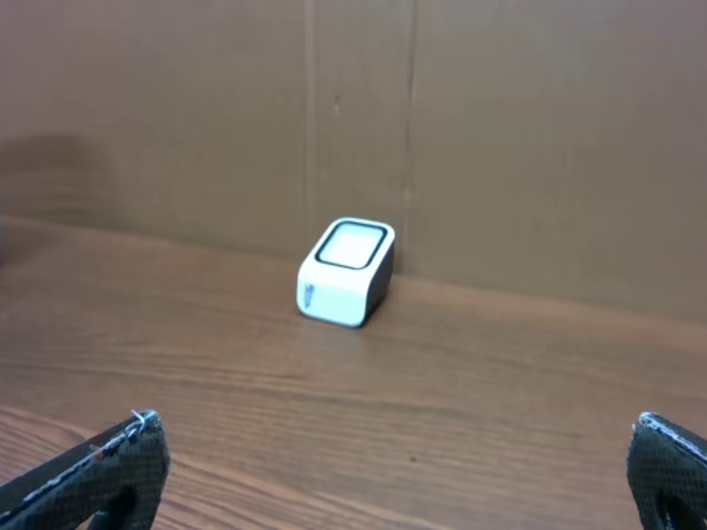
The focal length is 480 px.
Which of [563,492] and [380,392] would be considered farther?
[380,392]

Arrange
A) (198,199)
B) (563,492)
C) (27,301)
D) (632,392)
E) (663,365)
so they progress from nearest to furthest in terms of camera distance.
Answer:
(563,492)
(632,392)
(663,365)
(27,301)
(198,199)

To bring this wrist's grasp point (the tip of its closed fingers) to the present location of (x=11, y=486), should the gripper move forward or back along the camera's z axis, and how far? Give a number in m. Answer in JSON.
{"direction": "back", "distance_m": 0.026}

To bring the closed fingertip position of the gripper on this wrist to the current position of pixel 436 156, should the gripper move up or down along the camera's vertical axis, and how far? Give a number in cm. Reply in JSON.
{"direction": "up", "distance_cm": 17.5}

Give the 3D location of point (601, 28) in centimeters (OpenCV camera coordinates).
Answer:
(27.3, -26.0, 49.7)

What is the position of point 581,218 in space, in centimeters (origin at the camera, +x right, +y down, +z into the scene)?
(28.7, -5.8, 57.7)

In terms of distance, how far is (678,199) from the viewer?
1.736 feet

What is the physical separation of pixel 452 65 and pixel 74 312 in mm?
544

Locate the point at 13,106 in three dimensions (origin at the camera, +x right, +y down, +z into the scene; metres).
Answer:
(-0.561, -0.264, 0.838)

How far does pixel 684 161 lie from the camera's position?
514mm

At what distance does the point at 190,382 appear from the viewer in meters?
0.48

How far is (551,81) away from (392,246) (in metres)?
0.27

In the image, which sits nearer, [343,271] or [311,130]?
[343,271]

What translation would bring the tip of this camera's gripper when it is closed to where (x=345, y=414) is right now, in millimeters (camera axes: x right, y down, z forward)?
(-14, 100, 337)

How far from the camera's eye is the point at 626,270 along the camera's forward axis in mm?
578

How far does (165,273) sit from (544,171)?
53.0cm

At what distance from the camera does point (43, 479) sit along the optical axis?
7.0cm

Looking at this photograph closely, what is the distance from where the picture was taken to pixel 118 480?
3.26 inches

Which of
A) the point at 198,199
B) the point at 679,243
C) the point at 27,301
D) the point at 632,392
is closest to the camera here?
the point at 632,392

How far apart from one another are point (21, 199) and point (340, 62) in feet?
2.19

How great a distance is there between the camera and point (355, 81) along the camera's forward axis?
2.024 feet

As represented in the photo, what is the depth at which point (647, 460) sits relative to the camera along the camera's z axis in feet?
0.27

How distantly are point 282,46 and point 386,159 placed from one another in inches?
7.93

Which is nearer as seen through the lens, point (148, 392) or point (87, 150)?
point (148, 392)

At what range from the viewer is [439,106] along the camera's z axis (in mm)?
591

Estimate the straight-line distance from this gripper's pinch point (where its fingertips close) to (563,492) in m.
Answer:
0.33

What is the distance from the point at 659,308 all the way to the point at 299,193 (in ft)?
1.68
